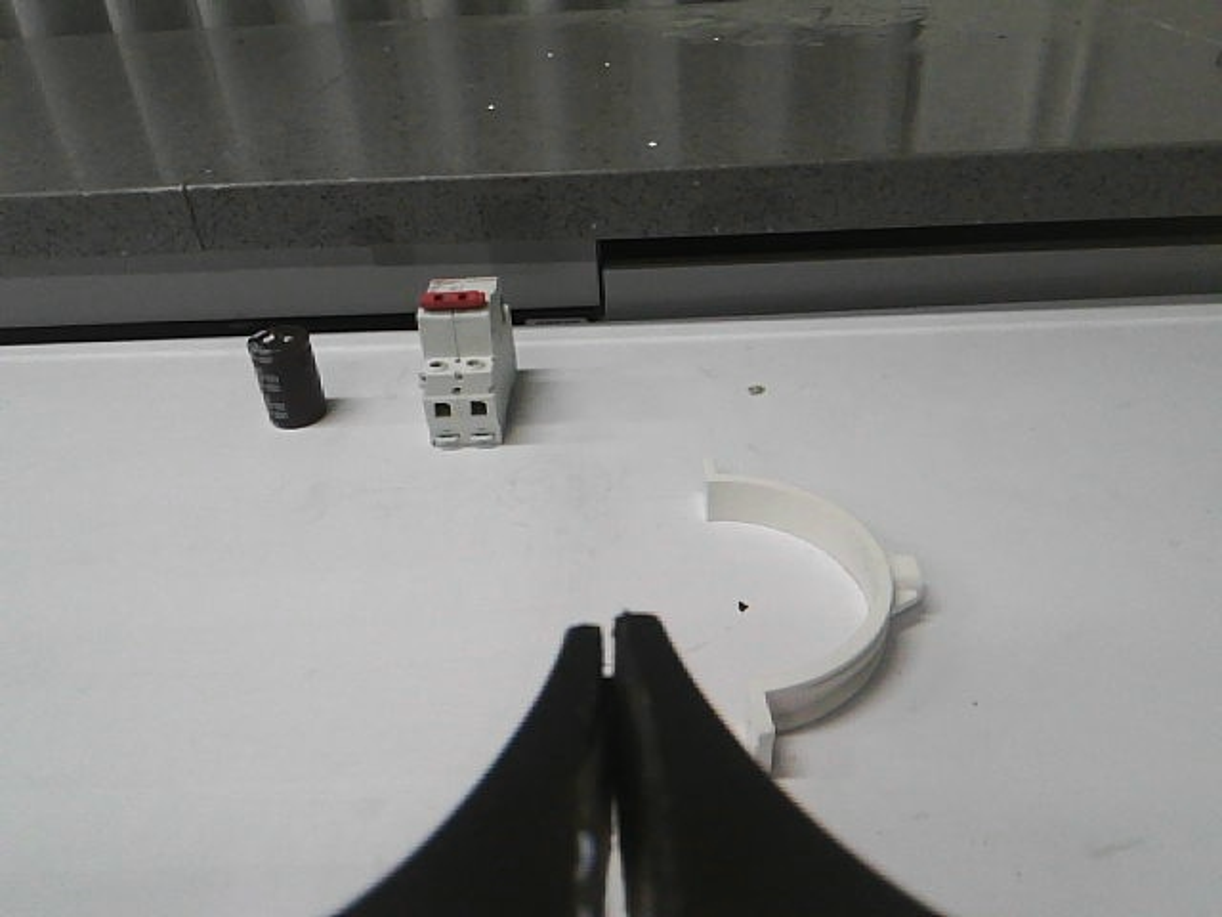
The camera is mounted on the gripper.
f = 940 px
Question: Looking at the picture, what's the actual width of the black capacitor?
Answer: 2.8 cm.

Question: how long is the thing, the black capacitor
Answer: 5.2 cm.

